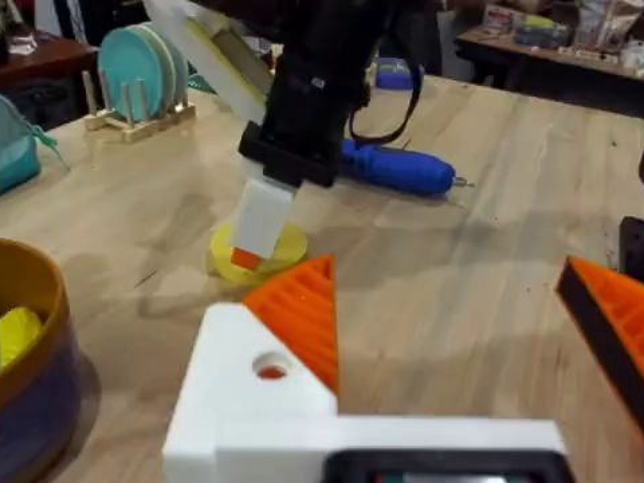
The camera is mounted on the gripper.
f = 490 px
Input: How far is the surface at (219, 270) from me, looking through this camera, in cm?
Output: In camera coordinates, the surface at (219, 270) has a depth of 43.1 cm.
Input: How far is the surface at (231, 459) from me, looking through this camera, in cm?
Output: In camera coordinates, the surface at (231, 459) has a depth of 10.7 cm.
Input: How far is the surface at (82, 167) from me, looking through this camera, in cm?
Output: In camera coordinates, the surface at (82, 167) has a depth of 58.5 cm.
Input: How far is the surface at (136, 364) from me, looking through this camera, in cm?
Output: In camera coordinates, the surface at (136, 364) has a depth of 35.1 cm.
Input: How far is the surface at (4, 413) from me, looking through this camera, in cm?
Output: In camera coordinates, the surface at (4, 413) has a depth of 23.2 cm.
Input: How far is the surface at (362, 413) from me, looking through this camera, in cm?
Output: In camera coordinates, the surface at (362, 413) has a depth of 32.4 cm.
